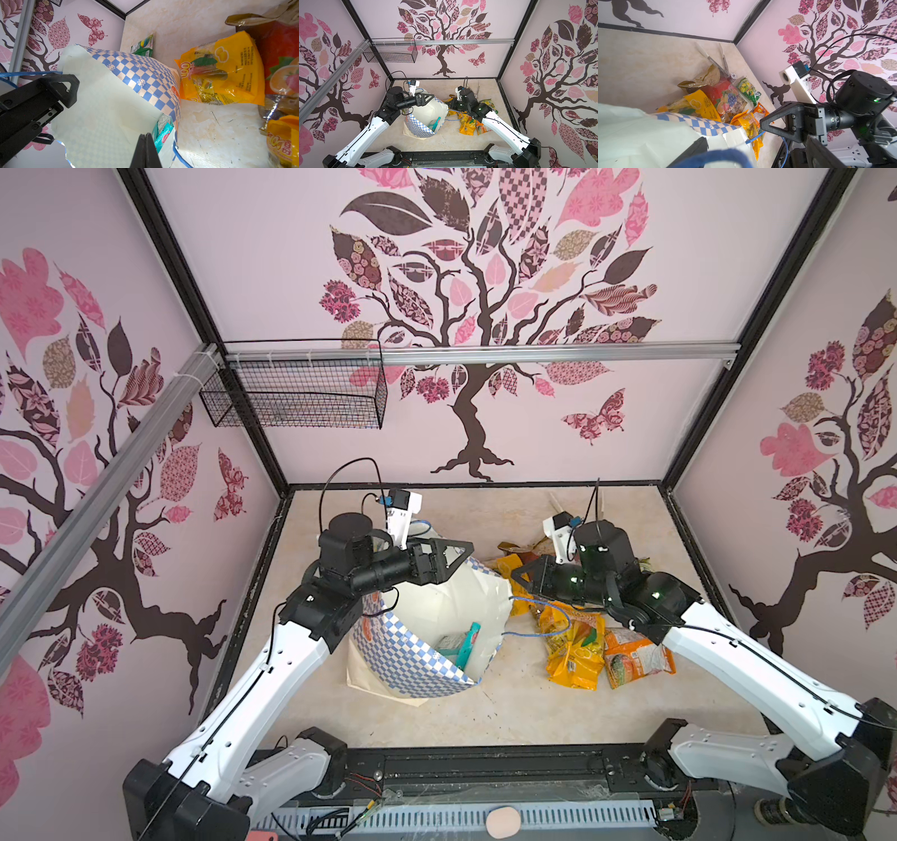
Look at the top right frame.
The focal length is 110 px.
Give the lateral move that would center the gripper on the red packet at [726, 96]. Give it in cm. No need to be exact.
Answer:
12 cm left, roughly.
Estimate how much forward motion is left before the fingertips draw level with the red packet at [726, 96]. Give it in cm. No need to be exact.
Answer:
32 cm ahead.
